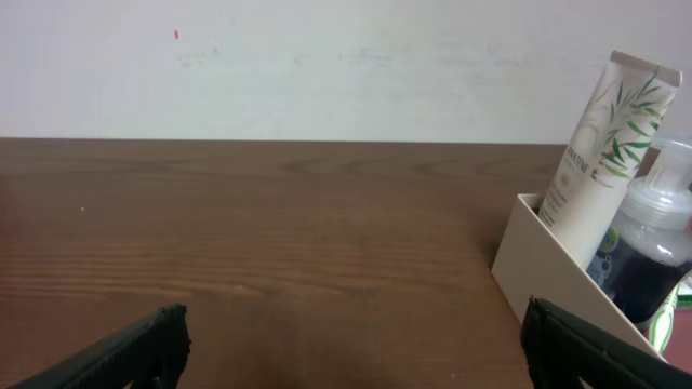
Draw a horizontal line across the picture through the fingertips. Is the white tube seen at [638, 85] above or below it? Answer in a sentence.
In the picture, the white tube seen at [638, 85] is above the fingertips.
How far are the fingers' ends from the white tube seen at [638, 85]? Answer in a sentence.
Measured at the fingertips, my distance to the white tube seen at [638, 85] is 233 mm.
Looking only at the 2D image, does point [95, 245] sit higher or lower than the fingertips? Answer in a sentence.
Point [95, 245] is higher in the 2D image.
